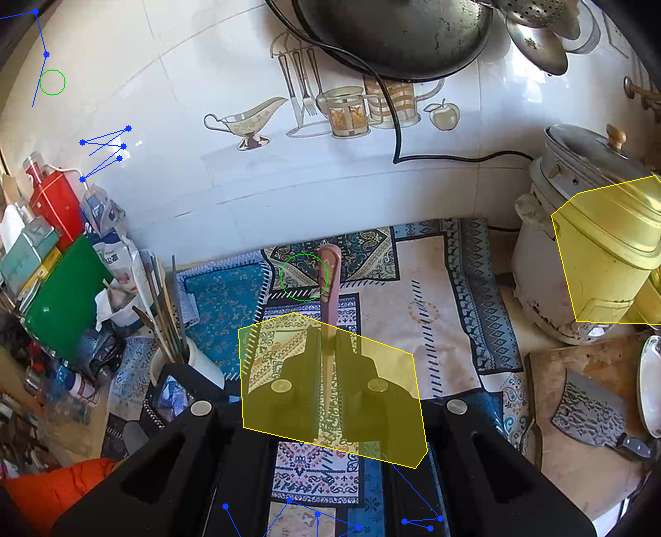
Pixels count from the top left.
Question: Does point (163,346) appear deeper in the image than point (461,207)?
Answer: nope

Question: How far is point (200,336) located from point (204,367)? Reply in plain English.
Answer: Looks like 13.6 cm.

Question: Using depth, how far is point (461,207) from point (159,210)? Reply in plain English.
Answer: I'd say 58.1 cm.

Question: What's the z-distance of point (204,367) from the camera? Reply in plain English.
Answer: Maybe 32.5 cm.

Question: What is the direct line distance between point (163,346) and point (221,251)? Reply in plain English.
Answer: roughly 24.8 cm

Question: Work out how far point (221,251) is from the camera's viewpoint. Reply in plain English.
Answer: Its depth is about 51.0 cm.

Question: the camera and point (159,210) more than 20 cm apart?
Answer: yep

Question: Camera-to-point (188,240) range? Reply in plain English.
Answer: Estimated at 49.3 cm.

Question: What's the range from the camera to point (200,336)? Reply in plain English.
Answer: 44.4 cm, roughly.

